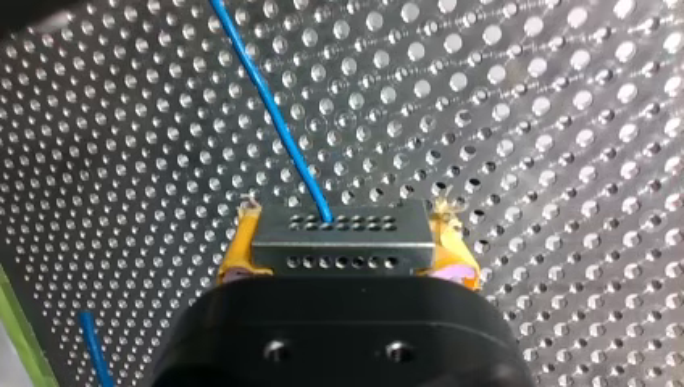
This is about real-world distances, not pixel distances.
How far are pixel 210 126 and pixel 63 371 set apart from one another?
1.191ft

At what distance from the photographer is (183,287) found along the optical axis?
1.324 feet

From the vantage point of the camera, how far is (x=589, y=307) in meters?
0.290

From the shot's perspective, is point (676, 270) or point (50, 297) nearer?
point (676, 270)

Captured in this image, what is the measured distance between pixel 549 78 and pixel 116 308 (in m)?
0.402

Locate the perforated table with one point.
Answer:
(565, 162)

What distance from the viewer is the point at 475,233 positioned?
296mm

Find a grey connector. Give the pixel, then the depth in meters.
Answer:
(342, 234), 0.114 meters

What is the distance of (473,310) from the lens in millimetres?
82

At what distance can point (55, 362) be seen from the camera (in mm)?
515

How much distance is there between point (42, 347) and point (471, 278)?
544 mm

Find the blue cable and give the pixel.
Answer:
(270, 100)

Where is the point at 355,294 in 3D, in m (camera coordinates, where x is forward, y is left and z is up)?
(0.084, -0.003, -0.017)

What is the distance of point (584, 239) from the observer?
27.5 centimetres

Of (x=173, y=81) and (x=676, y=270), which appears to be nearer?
(x=676, y=270)

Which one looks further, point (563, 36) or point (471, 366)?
point (563, 36)

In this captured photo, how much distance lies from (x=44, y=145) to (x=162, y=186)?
0.378ft

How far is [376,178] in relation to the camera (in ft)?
0.998

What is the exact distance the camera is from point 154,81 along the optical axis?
33.3cm

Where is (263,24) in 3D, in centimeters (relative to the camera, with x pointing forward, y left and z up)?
(29.0, 4.6, 10.4)
